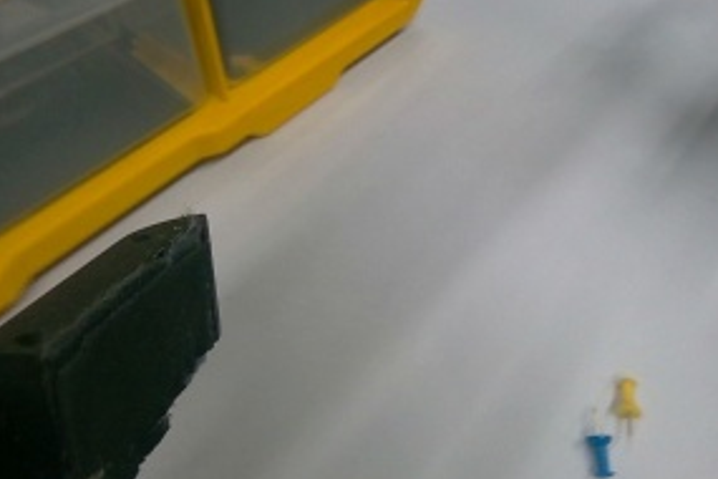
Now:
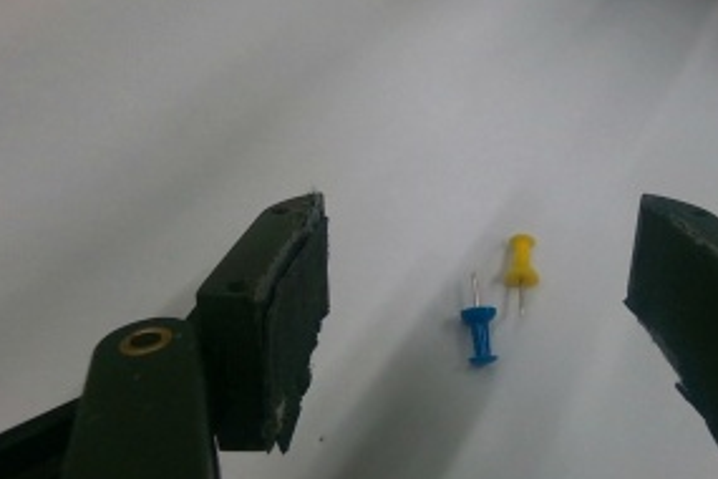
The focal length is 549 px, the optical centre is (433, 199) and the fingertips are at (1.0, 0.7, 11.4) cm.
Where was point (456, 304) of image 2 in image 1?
[581, 430]
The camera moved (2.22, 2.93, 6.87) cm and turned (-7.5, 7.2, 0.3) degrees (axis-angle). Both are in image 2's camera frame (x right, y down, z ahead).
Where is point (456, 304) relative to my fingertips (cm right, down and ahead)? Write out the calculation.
Match in image 1: (581, 430)
Lens distortion: small
With the camera's turn undone = (581, 430) rotated by (7.5, -7.2, -0.3) degrees = (505, 344)
Parallax in x = 505 - 456 = 49 px
Pixels from centre = 505 - 433 = 72 px
Depth = (focal length * move right - pixels from centre * move ahead) / parallax = (549 * 2.22 - 72 * 6.87) / 49 = (1218.78 - 494.64) / 49 = 724.14 / 49 = 14.8 cm
Right of the camera = (x - centre x) * depth / focal length = (456 - 433) * 14.8 / 549 = 0.6 cm
Down from the camera = (y - centre y) * depth / focal length = (304 - 199) * 14.8 / 549 = 2.8 cm
From the fingertips = (right, down, depth) - fingertips = (0.6, 2.8, 14.8) - (1.0, 0.7, 11.4) = (-0.4, 2.1, 3.4) cm
Between the fingers? no
